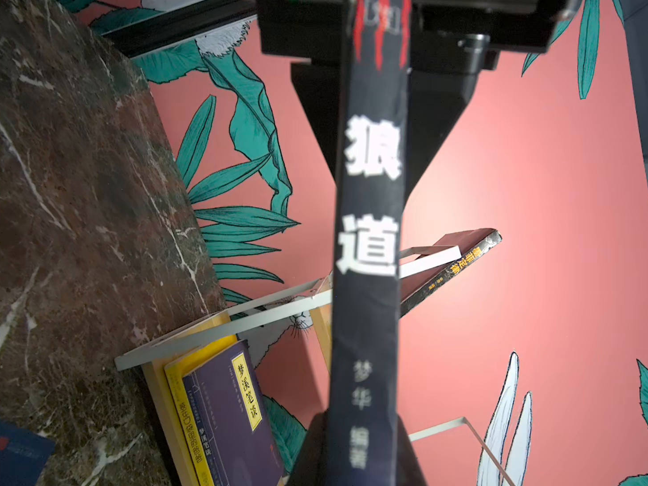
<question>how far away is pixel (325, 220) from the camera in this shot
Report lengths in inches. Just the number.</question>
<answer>23.9</answer>
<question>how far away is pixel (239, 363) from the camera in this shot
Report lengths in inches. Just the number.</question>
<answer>16.3</answer>
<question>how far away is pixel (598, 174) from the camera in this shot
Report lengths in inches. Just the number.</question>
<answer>23.4</answer>
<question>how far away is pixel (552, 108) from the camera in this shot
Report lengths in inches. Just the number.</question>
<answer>23.2</answer>
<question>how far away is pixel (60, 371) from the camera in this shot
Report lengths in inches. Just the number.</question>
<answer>10.2</answer>
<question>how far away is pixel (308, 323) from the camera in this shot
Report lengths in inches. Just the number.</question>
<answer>24.3</answer>
